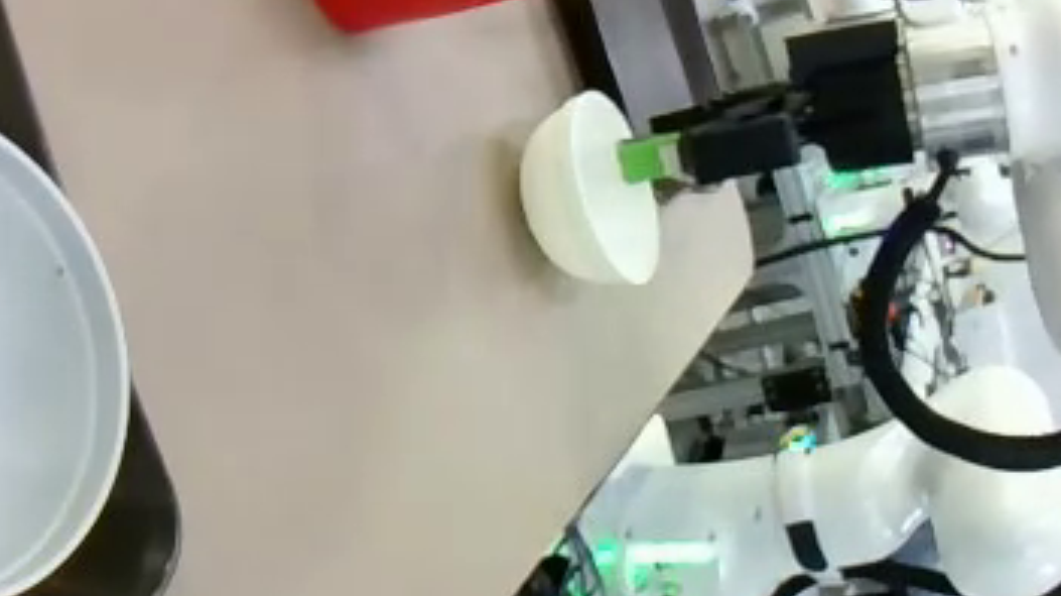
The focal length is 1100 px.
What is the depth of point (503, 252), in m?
0.624
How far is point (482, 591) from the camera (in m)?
0.537
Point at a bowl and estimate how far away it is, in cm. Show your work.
Pixel: (600, 228)
Edge pixels: (556, 109), (616, 283)
Span in pixels = √((616 − 556)² + (283 − 109)²) = 184 px
Real span ≈ 10.6 cm
Depth = focal length × real span / span in pixels = 1100 × 10.6 / 184 = 63.4 cm
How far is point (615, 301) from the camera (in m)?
0.767
